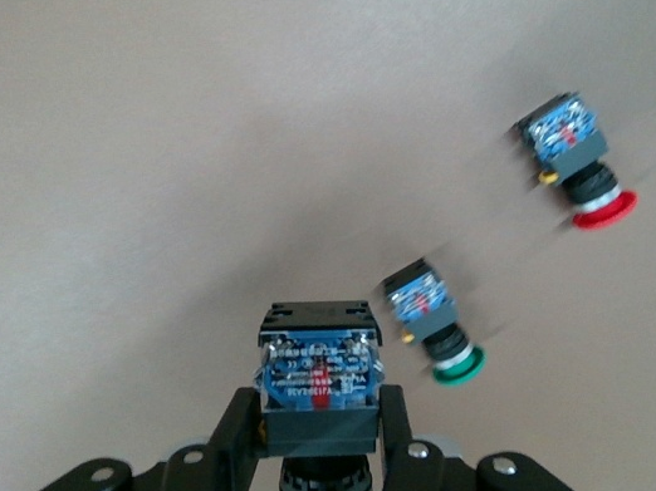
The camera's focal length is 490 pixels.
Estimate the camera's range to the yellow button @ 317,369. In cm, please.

13.8 cm.

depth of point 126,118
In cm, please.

30.5 cm.

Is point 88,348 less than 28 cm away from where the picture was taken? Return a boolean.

False

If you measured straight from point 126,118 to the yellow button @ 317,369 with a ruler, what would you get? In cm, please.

23.7 cm.

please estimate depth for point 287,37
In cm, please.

28.5 cm.

